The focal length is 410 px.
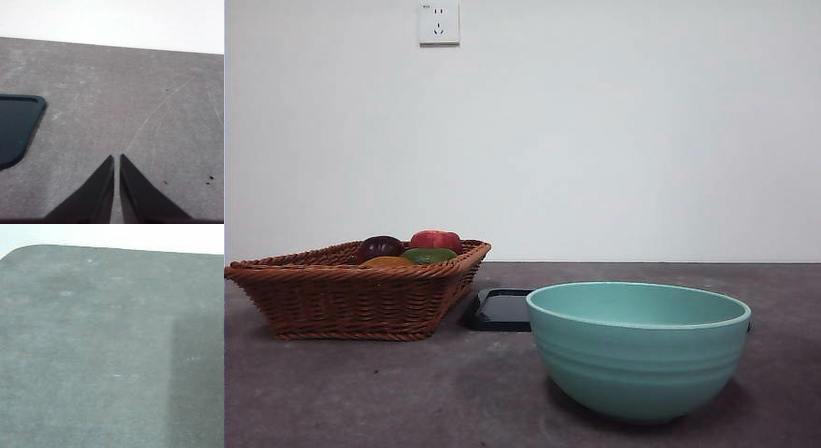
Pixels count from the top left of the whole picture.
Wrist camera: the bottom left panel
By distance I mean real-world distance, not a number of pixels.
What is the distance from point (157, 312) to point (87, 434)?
230 millimetres

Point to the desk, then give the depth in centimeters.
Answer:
(48, 392), 35.5 centimeters

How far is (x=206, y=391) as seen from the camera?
346 millimetres

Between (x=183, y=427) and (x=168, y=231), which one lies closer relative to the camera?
(x=183, y=427)

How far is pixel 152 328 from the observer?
45.8 centimetres

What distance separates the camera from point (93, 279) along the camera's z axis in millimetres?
600

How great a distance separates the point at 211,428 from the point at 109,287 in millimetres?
315

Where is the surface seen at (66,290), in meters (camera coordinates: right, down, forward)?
(-0.058, -0.059, 0.561)

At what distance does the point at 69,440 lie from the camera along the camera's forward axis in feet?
0.986

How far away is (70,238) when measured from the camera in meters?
0.733

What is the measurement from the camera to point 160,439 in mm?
294

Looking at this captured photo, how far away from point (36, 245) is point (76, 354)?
392mm

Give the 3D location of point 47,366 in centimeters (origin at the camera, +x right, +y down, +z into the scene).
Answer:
(-6.0, 2.9, 39.4)

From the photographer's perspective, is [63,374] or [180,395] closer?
[180,395]

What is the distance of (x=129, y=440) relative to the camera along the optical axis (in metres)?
0.296

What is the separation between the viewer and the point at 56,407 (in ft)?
1.103

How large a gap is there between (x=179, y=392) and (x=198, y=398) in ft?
0.057

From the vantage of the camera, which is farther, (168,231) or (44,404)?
(168,231)
